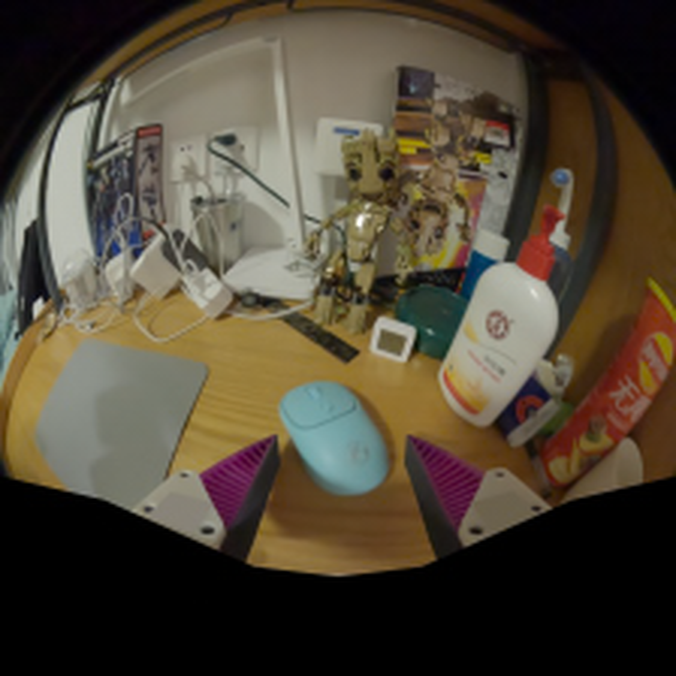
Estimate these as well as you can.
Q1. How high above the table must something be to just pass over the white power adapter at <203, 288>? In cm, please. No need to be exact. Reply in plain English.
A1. Measured up from the table, the highest point of the white power adapter at <203, 288> is at 4 centimetres.

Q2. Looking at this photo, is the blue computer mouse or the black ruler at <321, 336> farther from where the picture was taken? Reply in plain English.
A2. Between the blue computer mouse and the black ruler at <321, 336>, the greater distance from the camera belongs to the black ruler.

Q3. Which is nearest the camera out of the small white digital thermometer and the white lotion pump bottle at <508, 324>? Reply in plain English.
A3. Comparing the small white digital thermometer and the white lotion pump bottle at <508, 324>, the smaller distance from the camera belongs to the white lotion pump bottle.

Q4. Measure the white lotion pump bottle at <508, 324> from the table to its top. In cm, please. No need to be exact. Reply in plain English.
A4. The white lotion pump bottle at <508, 324> stands 17 centimetres high.

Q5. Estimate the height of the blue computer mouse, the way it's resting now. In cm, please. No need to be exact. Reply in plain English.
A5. As it sits, the blue computer mouse is 3 centimetres tall.

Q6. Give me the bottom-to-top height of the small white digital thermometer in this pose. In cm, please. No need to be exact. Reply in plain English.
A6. The small white digital thermometer stands 4 centimetres high.

